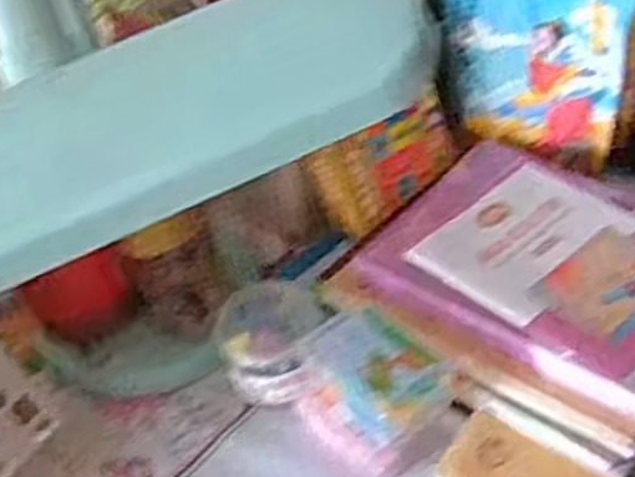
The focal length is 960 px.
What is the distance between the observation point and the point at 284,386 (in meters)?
0.642

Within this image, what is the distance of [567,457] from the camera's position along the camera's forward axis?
0.574 m

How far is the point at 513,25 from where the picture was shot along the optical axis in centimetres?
73.5

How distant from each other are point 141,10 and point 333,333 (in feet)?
1.159

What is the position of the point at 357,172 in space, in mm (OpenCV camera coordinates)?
(30, -48, 707)

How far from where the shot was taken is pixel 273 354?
63.8 cm

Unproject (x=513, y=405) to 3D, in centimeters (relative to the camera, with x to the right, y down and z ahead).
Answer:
(12.5, 10.7, 60.1)

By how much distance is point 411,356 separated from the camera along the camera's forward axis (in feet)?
1.972

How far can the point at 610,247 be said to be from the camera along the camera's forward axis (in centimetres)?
65.6

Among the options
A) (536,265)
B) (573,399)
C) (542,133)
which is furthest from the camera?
(542,133)

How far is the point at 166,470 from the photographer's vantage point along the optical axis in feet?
2.124

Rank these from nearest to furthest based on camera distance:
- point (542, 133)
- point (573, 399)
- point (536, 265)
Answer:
point (573, 399) < point (536, 265) < point (542, 133)

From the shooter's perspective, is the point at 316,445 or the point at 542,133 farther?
the point at 542,133

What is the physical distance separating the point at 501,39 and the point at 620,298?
0.238m

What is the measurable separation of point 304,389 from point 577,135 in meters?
0.299

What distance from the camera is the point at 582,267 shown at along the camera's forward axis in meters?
0.649

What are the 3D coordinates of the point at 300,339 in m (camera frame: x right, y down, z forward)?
(-0.010, 0.067, 0.635)

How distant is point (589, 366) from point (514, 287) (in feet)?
0.279

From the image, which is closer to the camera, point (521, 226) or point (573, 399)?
point (573, 399)

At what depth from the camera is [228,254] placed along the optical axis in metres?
0.761

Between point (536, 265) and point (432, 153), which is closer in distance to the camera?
point (536, 265)

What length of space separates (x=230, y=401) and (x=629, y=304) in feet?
0.910

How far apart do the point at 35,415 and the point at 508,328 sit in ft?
0.992
